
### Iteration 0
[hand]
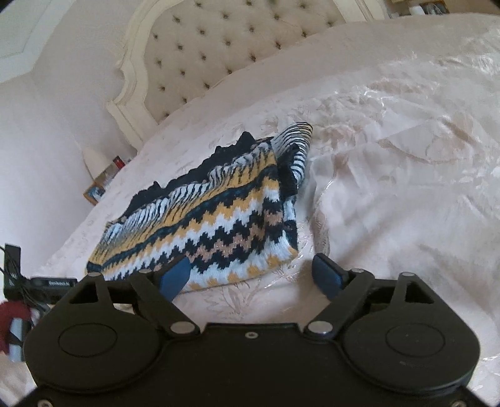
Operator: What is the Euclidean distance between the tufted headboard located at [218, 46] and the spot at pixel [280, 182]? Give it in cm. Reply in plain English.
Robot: The distance of the tufted headboard located at [218, 46] from the spot at pixel [280, 182] is about 119.5 cm.
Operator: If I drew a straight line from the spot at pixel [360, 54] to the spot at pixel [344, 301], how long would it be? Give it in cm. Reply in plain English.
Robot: Going straight from the spot at pixel [360, 54] to the spot at pixel [344, 301] covers 56.9 cm.
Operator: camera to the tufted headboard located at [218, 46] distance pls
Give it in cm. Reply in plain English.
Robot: In camera coordinates, the tufted headboard located at [218, 46] has a depth of 101.7 cm.

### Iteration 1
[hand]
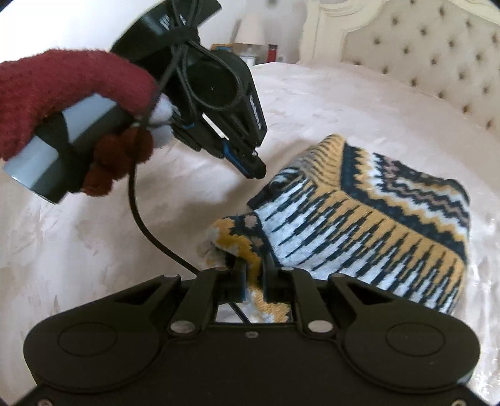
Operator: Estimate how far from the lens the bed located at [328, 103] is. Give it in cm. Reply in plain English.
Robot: In camera coordinates, the bed located at [328, 103] has a depth of 53.0 cm.
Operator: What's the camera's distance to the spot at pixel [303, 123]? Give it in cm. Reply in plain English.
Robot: Measured from the camera, the spot at pixel [303, 123] is 39.5 cm away.
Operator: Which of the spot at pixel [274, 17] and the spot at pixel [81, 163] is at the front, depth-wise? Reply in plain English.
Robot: Comparing how far the spot at pixel [274, 17] and the spot at pixel [81, 163] are from the camera, the nearer is the spot at pixel [81, 163].
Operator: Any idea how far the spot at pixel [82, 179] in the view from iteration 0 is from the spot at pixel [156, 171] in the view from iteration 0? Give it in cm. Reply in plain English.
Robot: The direct distance between the spot at pixel [82, 179] in the view from iteration 0 and the spot at pixel [156, 171] in the view from iteration 0 works out to 129.5 cm.
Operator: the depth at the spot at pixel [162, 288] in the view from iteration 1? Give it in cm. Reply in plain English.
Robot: The depth of the spot at pixel [162, 288] in the view from iteration 1 is 7.5 cm.
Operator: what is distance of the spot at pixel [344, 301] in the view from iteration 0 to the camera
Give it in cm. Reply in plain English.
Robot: The estimated depth of the spot at pixel [344, 301] in the view from iteration 0 from the camera is 6.8 cm.
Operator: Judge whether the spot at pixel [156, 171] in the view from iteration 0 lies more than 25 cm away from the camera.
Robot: Yes.
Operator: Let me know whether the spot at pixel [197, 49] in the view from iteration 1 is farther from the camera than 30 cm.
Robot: No.
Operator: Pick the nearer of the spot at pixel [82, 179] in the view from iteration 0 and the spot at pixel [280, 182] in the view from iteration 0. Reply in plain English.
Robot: Of the spot at pixel [82, 179] in the view from iteration 0 and the spot at pixel [280, 182] in the view from iteration 0, the one in front from the camera's view is the spot at pixel [280, 182] in the view from iteration 0.
